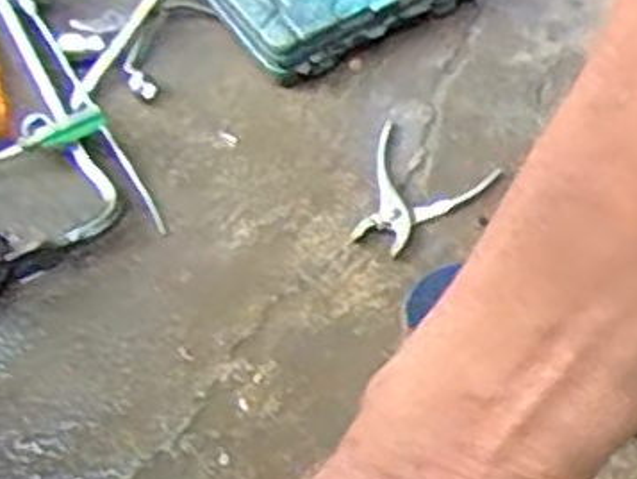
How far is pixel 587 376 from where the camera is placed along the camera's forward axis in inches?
11.07

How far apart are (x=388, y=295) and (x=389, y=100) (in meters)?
0.202

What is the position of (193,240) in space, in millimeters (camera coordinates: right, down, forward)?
(-104, 1, 923)

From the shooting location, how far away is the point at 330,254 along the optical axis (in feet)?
3.001

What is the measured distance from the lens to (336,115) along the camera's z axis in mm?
1009

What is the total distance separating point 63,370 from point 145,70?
11.76 inches

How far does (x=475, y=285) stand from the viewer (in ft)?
0.963

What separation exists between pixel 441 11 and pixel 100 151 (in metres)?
0.345

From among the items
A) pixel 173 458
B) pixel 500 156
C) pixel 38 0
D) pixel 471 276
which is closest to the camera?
pixel 471 276

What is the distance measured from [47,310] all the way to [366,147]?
307 mm

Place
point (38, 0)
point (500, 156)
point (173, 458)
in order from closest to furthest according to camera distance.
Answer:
1. point (173, 458)
2. point (500, 156)
3. point (38, 0)

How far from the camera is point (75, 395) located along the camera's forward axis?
0.852 meters

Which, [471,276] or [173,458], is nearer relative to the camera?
[471,276]

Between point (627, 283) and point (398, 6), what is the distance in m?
0.783

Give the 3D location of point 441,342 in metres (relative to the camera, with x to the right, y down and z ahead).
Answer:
(0.033, 0.028, 0.297)

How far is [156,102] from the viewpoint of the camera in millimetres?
1014

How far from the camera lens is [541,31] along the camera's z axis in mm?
1050

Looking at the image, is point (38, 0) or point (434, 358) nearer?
point (434, 358)

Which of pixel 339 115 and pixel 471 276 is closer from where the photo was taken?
pixel 471 276

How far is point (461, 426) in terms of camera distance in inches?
11.47

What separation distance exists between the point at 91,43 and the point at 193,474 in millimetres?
439

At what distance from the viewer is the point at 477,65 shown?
1036 mm

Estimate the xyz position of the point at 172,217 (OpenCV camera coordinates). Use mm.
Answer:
(-123, -19, 937)
